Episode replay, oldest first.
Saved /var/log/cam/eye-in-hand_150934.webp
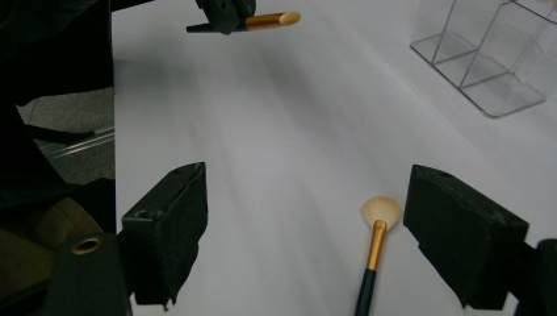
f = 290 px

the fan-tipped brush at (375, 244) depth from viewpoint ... 7.5 inches
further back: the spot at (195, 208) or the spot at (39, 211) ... the spot at (39, 211)
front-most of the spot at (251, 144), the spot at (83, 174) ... the spot at (251, 144)
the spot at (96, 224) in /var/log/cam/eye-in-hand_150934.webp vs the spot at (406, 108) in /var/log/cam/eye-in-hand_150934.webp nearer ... the spot at (406, 108) in /var/log/cam/eye-in-hand_150934.webp
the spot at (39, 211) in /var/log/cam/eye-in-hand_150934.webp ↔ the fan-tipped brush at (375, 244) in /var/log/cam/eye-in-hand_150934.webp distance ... 15.9 inches
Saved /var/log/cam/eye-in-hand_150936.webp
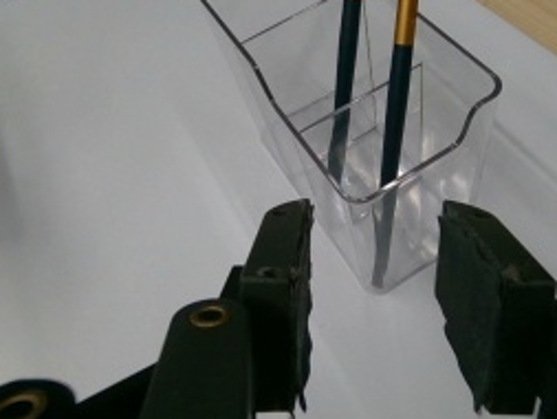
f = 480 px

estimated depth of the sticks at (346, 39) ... 7.8 inches
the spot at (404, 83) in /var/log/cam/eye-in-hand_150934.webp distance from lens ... 11.1 inches
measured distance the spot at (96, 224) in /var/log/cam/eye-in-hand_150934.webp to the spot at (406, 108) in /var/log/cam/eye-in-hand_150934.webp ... 14.4 inches
